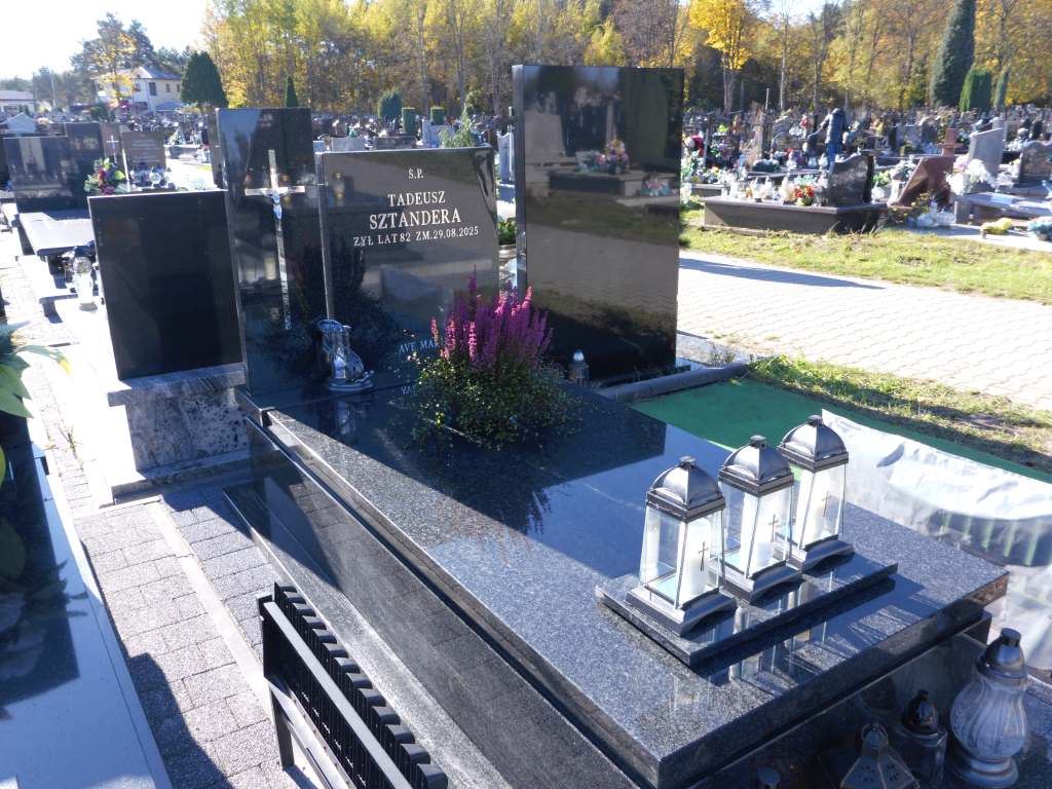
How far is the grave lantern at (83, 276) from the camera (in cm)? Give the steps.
Edges: (80, 245), (84, 307)
Actual size: about 30.1 cm
Apparent size = sqrt((84 - 80)^2 + (307 - 245)^2) = 62 px
Focal length: about 850 px
Depth = focal length * actual size / apparent size = 850 * 30.1 / 62 = 412.7 cm
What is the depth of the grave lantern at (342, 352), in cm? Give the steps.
Edges: (335, 319), (346, 393)
Actual size: about 27.7 cm
Apparent size = sqrt((346 - 335)^2 + (393 - 319)^2) = 75 px
Depth = focal length * actual size / apparent size = 850 * 27.7 / 75 = 313.9 cm
